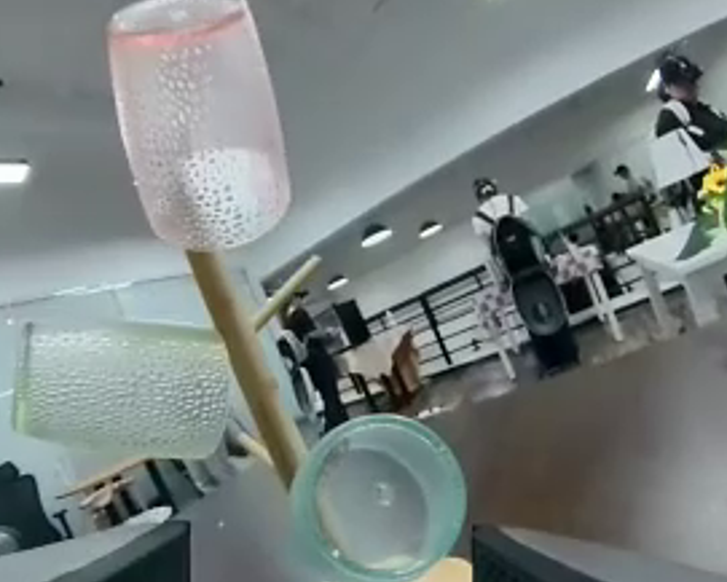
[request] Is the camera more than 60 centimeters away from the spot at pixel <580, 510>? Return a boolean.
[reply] False
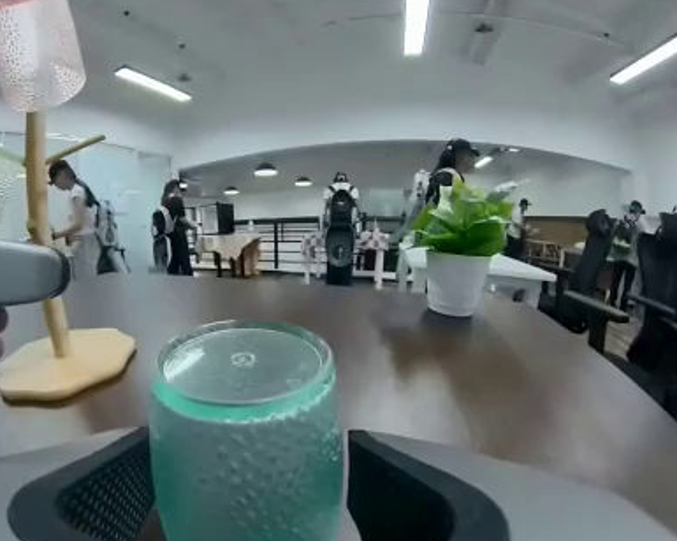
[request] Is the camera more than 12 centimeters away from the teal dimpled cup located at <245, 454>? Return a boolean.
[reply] False
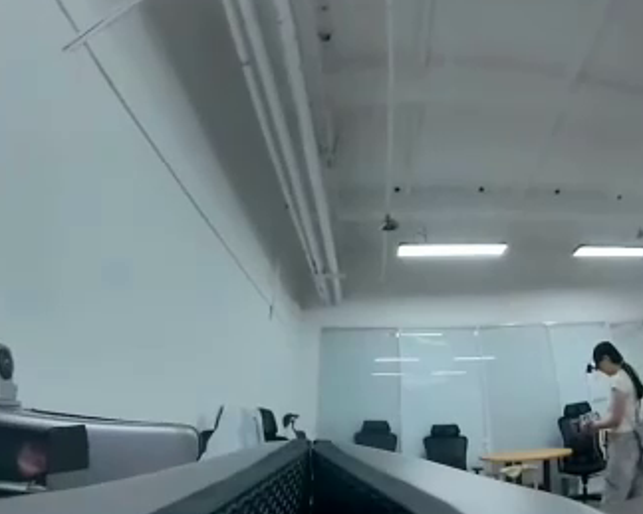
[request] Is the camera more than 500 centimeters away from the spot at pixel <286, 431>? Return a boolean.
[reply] False
